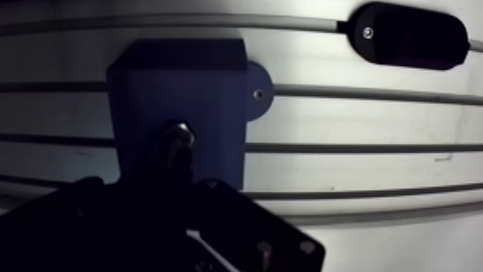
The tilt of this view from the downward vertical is 30°.
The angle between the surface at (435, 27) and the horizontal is 63°.
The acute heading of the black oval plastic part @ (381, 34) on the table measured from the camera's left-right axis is 1°.
